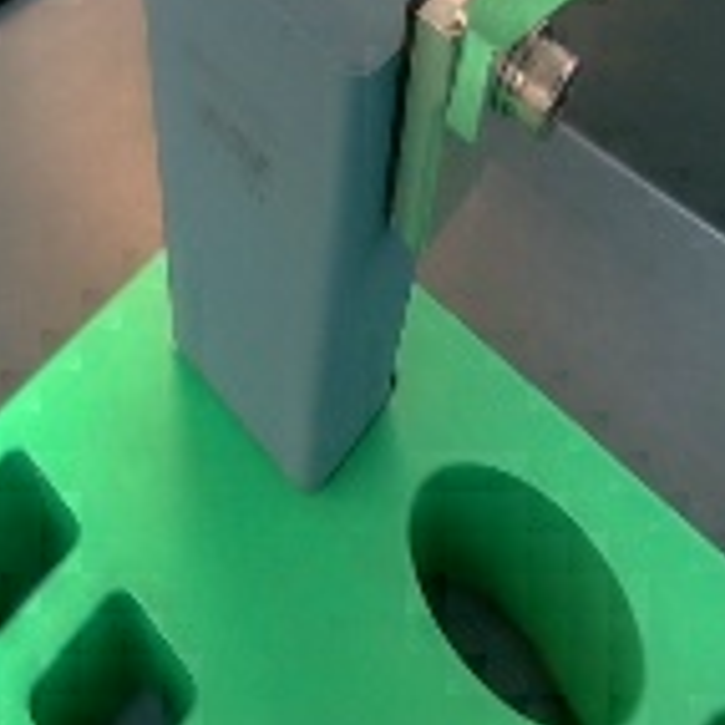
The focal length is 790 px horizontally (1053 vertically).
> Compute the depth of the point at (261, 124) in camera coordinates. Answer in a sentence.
From the viewpoint of this photo, the point at (261, 124) is 12.7 cm away.
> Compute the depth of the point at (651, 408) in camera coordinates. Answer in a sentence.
From the viewpoint of this photo, the point at (651, 408) is 27.6 cm away.
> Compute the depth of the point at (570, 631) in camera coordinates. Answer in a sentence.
From the viewpoint of this photo, the point at (570, 631) is 21.5 cm away.
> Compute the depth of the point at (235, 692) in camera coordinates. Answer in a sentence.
From the viewpoint of this photo, the point at (235, 692) is 17.1 cm away.
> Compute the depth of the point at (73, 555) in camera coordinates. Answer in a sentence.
From the viewpoint of this photo, the point at (73, 555) is 17.9 cm away.
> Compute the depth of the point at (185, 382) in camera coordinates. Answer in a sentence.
From the viewpoint of this photo, the point at (185, 382) is 20.2 cm away.
